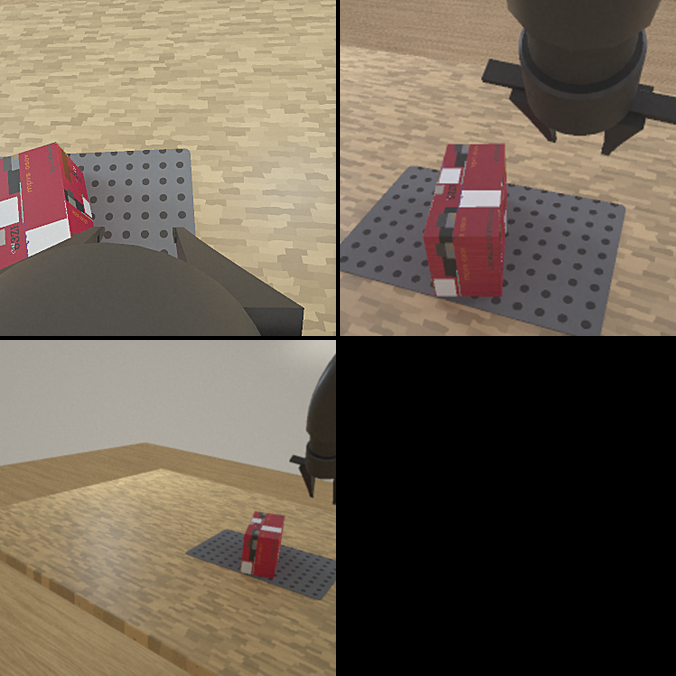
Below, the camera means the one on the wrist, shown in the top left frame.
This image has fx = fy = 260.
Question: What's the straight distance from the spot at 70,125 over to the box at pixel 38,202, in cm? Return JSON.
Answer: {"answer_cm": 19.0}

Question: Give me the depth of the box at pixel 38,202. Report lengths in cm. Return JSON.
Answer: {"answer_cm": 26.3}

Question: How far is the spot at 186,146 from me, looking through this camera, in cm? Return JSON.
Answer: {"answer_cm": 39.2}

Question: Please report the distance between the lens and the spot at 216,117. Report lengths in cm. Return JSON.
Answer: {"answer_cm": 41.0}

Question: Check whether the spot at 323,189 lies at a greater depth than the spot at 106,96. Return JSON.
Answer: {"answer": false}

